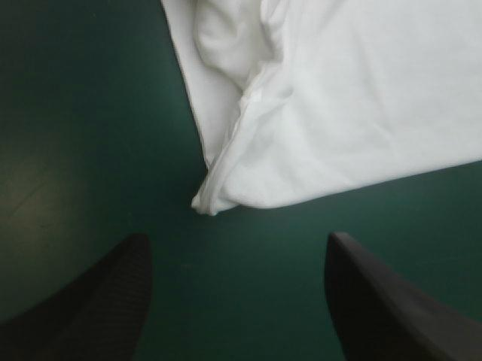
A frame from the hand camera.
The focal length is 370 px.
To center the fabric at x=358, y=94 on the gripper's axis, what sideways and vertical motion is required (centimetres)?
right by 8.4, up by 2.4
Quick check: fingertips to the fabric at x=358, y=94, along the approach axis, how far (centimetres)? Just the number.
15.9
